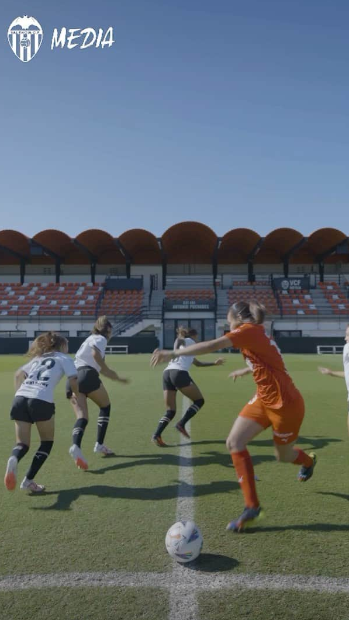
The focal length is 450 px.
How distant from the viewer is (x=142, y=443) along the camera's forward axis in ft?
23.1

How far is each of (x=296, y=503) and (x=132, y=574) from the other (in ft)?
6.37

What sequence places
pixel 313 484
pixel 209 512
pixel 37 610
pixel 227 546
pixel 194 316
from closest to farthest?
1. pixel 37 610
2. pixel 227 546
3. pixel 209 512
4. pixel 313 484
5. pixel 194 316

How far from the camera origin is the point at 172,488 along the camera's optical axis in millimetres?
4881

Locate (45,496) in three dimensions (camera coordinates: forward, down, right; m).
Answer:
(4.67, 1.91, -1.32)

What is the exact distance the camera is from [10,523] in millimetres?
3952

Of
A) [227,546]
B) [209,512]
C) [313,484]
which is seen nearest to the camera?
[227,546]

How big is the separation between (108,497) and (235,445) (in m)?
1.55

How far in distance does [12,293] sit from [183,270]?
60.2ft

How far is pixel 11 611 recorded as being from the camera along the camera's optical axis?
2.63 metres

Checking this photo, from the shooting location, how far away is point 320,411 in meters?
9.94

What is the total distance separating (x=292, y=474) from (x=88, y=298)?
42.3m

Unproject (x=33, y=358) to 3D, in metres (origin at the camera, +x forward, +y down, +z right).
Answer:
(5.16, 0.55, -1.60)

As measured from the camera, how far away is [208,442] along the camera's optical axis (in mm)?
7087

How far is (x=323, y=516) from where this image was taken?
3.97 m

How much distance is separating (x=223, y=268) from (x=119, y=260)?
38.2 feet

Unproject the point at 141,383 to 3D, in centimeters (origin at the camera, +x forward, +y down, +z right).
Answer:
(1576, 254, -115)

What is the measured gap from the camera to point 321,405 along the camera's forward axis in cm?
1092

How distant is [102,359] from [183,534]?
3.24 m

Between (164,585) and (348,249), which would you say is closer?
(164,585)

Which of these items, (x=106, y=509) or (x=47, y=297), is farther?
(x=47, y=297)

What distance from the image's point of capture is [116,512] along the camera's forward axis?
4.18 metres

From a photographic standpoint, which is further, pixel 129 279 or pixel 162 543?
pixel 129 279
